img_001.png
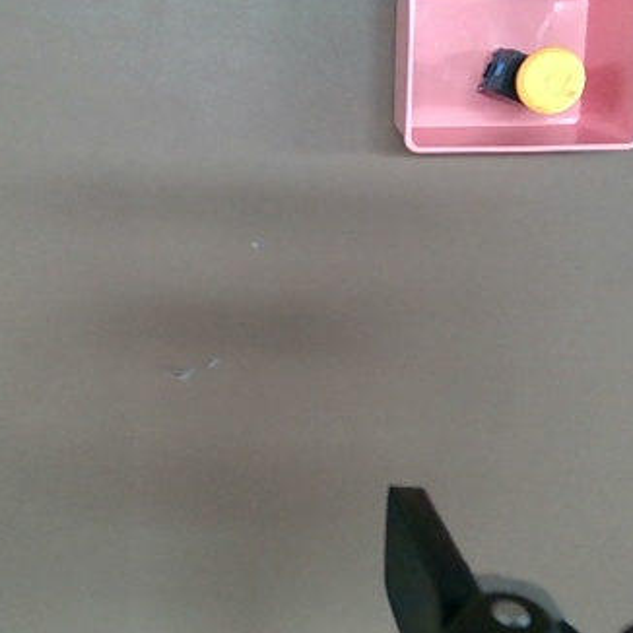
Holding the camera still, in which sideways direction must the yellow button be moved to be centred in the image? left
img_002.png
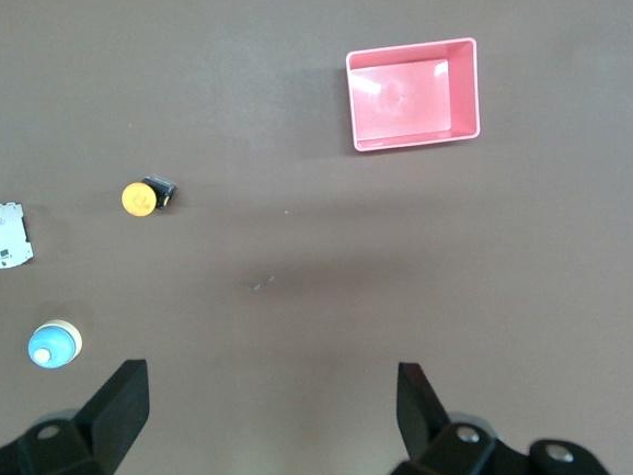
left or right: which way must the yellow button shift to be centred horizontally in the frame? right
